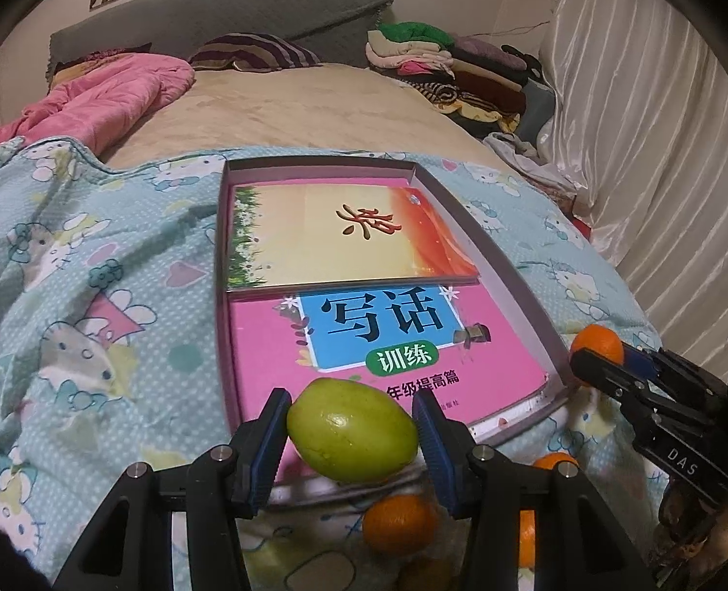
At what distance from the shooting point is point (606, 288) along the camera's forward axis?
31.7cm

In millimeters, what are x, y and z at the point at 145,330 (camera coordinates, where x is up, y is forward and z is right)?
(-19, 151, -137)

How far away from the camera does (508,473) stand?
0.061m

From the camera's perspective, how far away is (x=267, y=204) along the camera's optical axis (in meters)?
0.253

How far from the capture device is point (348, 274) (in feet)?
0.708

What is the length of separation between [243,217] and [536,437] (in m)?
0.274

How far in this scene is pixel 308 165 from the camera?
300 mm

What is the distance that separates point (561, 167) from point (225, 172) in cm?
169.0

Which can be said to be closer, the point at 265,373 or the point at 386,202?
the point at 265,373

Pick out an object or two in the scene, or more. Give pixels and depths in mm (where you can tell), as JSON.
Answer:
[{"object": "green fruit", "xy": [352, 430], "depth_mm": 91}, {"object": "white curtain", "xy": [649, 124]}, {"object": "cartoon-cat blanket", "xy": [89, 279]}, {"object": "shallow box", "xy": [498, 265], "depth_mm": 251}]

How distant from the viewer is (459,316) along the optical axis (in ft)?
0.738

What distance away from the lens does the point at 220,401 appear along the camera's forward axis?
14.4 cm

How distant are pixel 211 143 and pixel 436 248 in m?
0.347

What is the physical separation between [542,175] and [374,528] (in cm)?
145.6

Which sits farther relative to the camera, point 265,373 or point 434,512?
point 265,373

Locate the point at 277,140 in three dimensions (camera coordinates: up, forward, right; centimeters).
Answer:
(23.4, 39.1, -12.6)

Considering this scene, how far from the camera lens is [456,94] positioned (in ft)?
4.067

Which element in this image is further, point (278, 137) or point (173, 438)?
point (278, 137)
